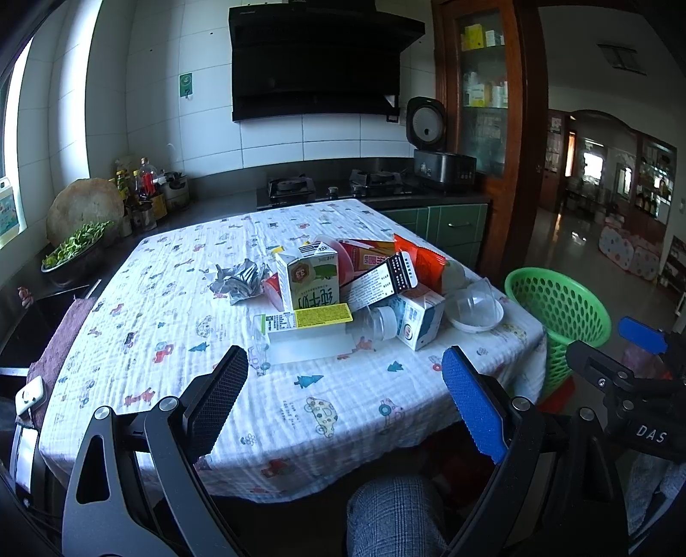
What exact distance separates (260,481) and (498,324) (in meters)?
0.369

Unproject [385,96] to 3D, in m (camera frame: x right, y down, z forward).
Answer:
(0.219, -0.996, 1.207)

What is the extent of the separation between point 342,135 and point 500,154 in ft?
2.801

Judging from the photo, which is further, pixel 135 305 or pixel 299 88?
pixel 299 88

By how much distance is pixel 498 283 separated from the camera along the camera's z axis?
1312 mm

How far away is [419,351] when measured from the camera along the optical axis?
0.996 feet

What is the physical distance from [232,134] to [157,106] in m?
0.468

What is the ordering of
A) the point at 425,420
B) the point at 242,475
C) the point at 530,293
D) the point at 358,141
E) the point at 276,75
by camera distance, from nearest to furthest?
1. the point at 242,475
2. the point at 425,420
3. the point at 530,293
4. the point at 276,75
5. the point at 358,141

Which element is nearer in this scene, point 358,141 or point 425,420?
point 425,420

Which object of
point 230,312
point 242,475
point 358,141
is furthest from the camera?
point 358,141

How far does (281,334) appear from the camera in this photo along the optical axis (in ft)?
0.874

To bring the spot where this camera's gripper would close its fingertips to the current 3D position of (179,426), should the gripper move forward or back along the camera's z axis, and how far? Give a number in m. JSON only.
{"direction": "back", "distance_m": 0.070}

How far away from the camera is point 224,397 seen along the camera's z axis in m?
0.085

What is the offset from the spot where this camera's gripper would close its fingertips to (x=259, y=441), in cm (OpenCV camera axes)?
(-8.1, 12.0, 7.3)

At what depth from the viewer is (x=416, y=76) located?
1205mm

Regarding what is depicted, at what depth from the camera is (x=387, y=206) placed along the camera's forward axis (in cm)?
101.5

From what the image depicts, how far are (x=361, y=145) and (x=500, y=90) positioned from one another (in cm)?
86.0

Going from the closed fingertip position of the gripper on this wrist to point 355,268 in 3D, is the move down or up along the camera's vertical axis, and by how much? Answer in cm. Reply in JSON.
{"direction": "up", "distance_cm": 4.7}

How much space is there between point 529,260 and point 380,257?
2.511m

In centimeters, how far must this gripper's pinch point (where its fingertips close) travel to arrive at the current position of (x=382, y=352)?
19.0

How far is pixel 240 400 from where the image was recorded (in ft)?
0.800

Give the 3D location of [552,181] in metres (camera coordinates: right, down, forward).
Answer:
(3.950, -1.833, 3.669)

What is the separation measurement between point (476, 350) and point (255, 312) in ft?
1.024

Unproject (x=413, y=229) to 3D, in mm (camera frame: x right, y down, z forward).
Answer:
(291, -204, 1096)

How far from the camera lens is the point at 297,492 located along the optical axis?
0.787 ft

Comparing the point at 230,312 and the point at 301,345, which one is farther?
the point at 230,312

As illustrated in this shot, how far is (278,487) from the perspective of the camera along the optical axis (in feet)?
0.711
